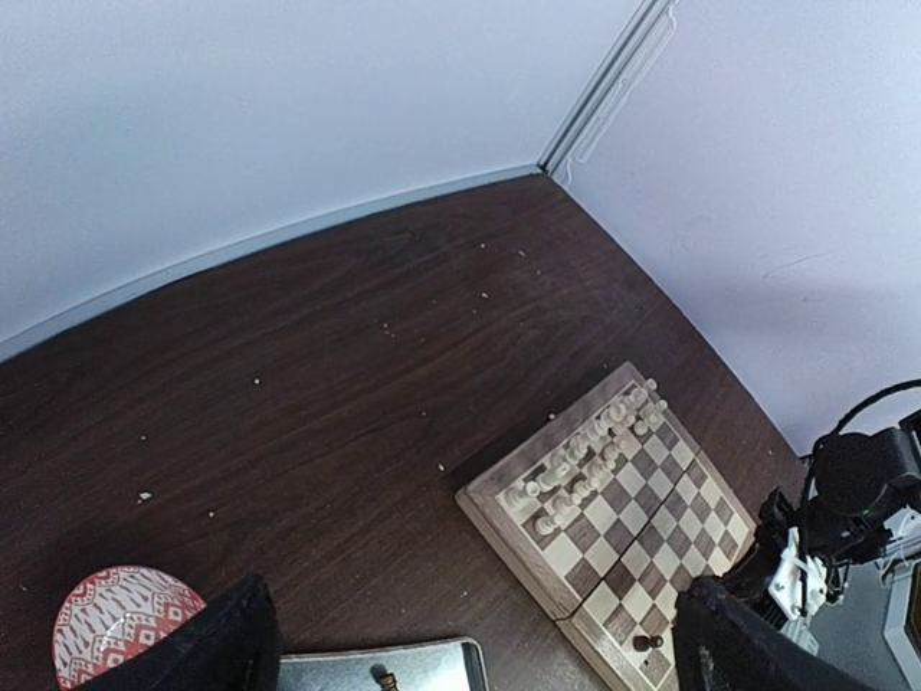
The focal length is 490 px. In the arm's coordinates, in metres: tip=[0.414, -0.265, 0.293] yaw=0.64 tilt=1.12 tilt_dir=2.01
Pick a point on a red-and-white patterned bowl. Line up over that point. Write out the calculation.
Red-and-white patterned bowl: pixel (123, 608)
Where the gripper would land: (330, 649)
Offset right in the image ≈ -0.151 m
Offset up in the image ≈ -0.005 m (measured in the arm's xy plane; from this camera angle, the point appears above the landing spot)
Image right, in the arm's axes = (cos(yaw), sin(yaw)) = (cos(0.64), sin(0.64)) = (0.802, 0.597)
Image up, in the arm's axes = (-sin(yaw), cos(yaw)) = (-0.597, 0.802)
Move = offset right · image right + offset up · image up = -0.151 · (0.802, 0.597) + (-0.005) · (-0.597, 0.802) = (-0.118, -0.094) m
Goal = tip + move = (0.414, -0.265) + (-0.118, -0.094) = (0.296, -0.359) m
Length of the move = √((-0.118)² + (-0.094)²) = 0.151 m
Lined up before the move (within 0.02 m)? 0.151 ≥ 0.02, so no
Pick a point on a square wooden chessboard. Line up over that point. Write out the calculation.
Square wooden chessboard: pixel (609, 510)
Where the gripper would land: (330, 649)
Offset right in the image ≈ 0.241 m
Offset up in the image ≈ 0.140 m
Image right, in the arm's axes = (cos(yaw), sin(yaw)) = (cos(0.64), sin(0.64)) = (0.802, 0.597)
Image up, in the arm's axes = (-sin(yaw), cos(yaw)) = (-0.597, 0.802)
Move = offset right · image right + offset up · image up = 0.241 · (0.802, 0.597) + 0.140 · (-0.597, 0.802) = (0.110, 0.256) m
Goal = tip + move = (0.414, -0.265) + (0.110, 0.256) = (0.524, -0.009) m
Length of the move = √(0.110² + 0.256²) = 0.279 m
Lined up before the move (within 0.02 m)? 0.279 ≥ 0.02, so no
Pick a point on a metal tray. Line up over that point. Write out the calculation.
Metal tray: pixel (446, 665)
Where the gripper would land: (330, 649)
Offset right in the image ≈ 0.090 m
Offset up in the image ≈ -0.005 m
Image right, in the arm's axes = (cos(yaw), sin(yaw)) = (cos(0.64), sin(0.64)) = (0.802, 0.597)
Image up, in the arm's axes = (-sin(yaw), cos(yaw)) = (-0.597, 0.802)
Move = offset right · image right + offset up · image up = 0.090 · (0.802, 0.597) + (-0.005) · (-0.597, 0.802) = (0.075, 0.050) m
Goal = tip + move = (0.414, -0.265) + (0.075, 0.050) = (0.489, -0.215) m
Length of the move = √(0.075² + 0.050²) = 0.090 m
Lined up before the move (within 0.02 m)? 0.090 ≥ 0.02, so no
